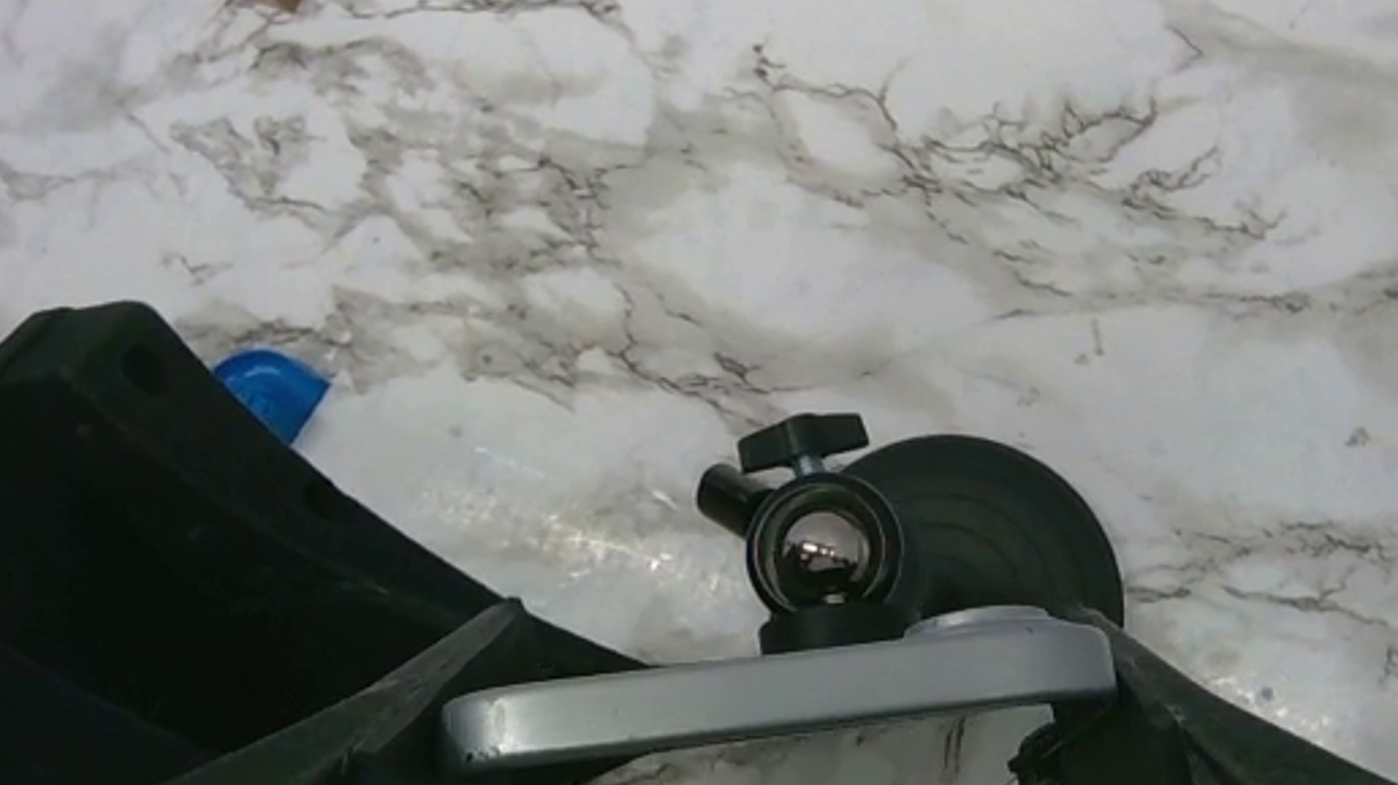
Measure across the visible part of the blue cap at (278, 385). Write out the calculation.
Physical size ≈ 3.7 cm
Edges: (239, 350), (309, 414)
Size in the image = sqrt((309 - 239)^2 + (414 - 350)^2) = 95 px
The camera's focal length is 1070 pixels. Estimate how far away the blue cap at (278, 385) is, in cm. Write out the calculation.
Depth = focal length * physical size / size in the image = 1070 * 3.7 / 95 = 41.7 cm
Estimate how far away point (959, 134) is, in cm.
37.8
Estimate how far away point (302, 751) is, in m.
0.096
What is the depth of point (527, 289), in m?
0.402
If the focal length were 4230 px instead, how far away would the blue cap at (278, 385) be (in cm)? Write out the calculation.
Depth = focal length * physical size / size in the image = 4230 * 3.7 / 95 = 164.7 cm
